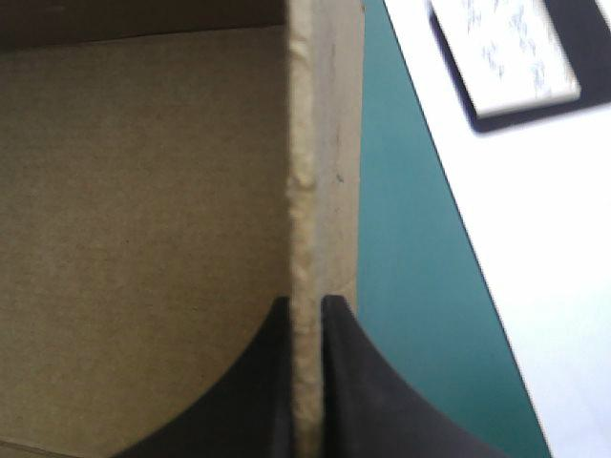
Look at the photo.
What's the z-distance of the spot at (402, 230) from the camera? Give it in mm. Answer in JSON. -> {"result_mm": 377}
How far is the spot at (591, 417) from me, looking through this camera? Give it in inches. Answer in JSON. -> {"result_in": 13.9}
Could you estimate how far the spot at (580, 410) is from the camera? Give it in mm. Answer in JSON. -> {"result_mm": 352}
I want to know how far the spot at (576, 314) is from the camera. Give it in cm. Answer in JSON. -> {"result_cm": 37.0}
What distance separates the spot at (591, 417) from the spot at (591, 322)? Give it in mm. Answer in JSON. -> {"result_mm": 70}
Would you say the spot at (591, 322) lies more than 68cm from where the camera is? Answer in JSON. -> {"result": false}
